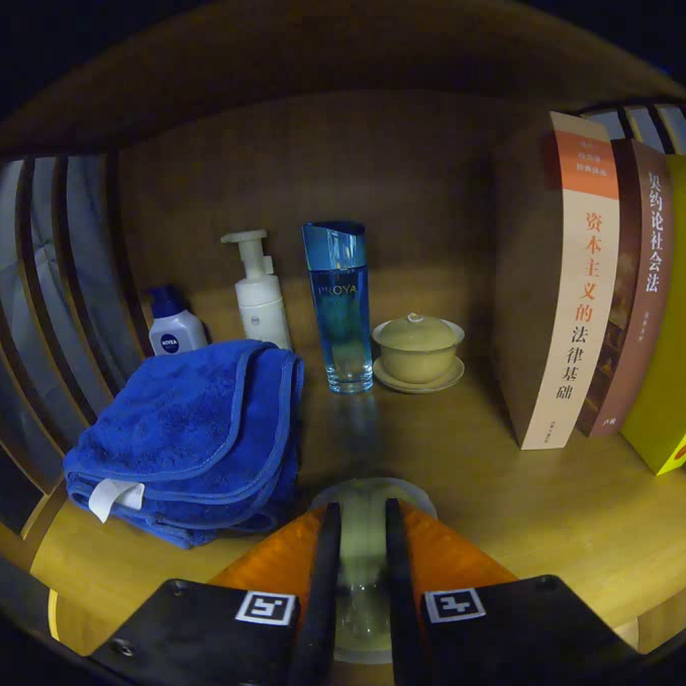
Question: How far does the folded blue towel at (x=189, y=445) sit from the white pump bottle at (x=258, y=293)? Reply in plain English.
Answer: About 18.2 centimetres, straight-line.

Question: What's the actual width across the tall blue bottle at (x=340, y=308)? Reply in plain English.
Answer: Looks like 4.3 centimetres.

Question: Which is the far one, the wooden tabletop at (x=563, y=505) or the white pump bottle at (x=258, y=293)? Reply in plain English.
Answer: The white pump bottle is more distant.

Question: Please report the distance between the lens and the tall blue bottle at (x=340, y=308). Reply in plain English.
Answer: Approximately 26.1 centimetres.

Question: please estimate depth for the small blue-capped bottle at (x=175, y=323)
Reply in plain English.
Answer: 30.2 centimetres, roughly.

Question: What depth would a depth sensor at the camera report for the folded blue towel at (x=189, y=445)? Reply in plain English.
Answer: 18.0 centimetres.

